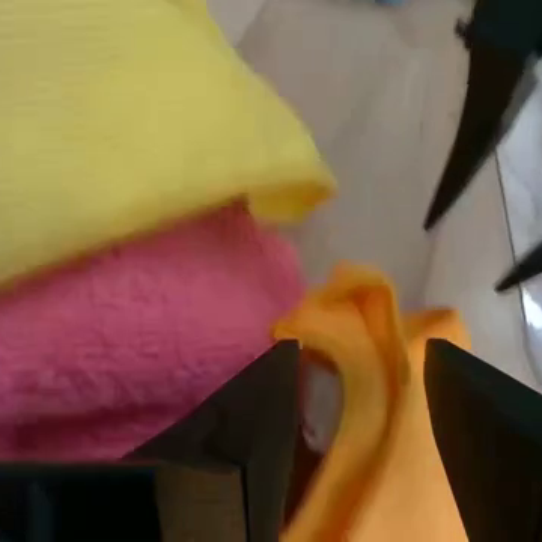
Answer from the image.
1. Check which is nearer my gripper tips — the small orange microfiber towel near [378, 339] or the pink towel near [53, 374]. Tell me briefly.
The small orange microfiber towel.
